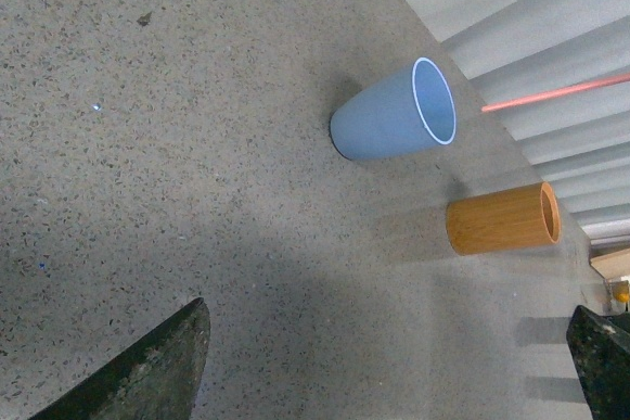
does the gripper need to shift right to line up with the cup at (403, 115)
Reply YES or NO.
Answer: YES.
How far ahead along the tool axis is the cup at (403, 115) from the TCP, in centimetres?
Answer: About 28.5 centimetres.
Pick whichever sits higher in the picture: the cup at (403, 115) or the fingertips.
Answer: The cup at (403, 115).
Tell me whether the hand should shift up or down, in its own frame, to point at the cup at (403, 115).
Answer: Down.
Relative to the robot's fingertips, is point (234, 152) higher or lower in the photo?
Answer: Higher.
